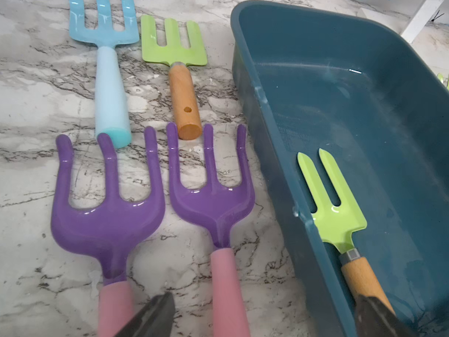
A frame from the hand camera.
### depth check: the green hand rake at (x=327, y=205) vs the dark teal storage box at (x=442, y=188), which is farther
The dark teal storage box is the farther one.

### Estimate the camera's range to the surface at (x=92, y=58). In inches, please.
It's 10.8 in away.

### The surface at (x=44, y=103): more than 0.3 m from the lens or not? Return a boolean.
False

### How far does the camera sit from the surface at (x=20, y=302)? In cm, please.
Maybe 16.7 cm.

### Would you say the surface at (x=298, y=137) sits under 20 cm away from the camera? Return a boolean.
False

